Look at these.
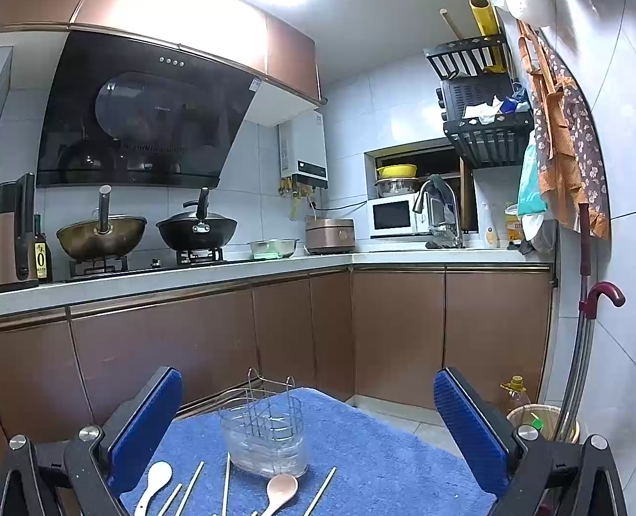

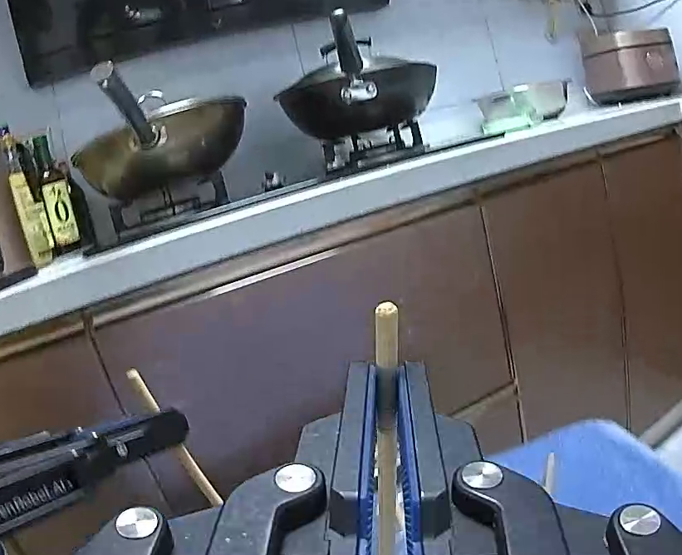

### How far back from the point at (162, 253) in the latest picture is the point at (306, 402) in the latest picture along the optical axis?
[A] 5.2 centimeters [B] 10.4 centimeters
B

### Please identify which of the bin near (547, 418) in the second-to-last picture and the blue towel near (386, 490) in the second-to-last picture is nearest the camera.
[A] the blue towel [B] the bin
A

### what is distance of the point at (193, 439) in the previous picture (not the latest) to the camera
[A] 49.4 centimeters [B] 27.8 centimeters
A

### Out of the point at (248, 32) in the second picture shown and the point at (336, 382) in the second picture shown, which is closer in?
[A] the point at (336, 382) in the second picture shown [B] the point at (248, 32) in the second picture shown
A

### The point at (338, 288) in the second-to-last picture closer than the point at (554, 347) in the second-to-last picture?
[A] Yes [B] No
B

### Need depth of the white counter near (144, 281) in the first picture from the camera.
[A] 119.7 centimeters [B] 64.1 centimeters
B

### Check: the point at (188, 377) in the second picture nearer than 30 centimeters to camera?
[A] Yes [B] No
B

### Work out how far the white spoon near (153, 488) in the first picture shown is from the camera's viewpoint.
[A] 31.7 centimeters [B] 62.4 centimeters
A

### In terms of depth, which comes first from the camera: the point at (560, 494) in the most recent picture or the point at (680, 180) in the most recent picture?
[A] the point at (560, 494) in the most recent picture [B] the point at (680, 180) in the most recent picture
A

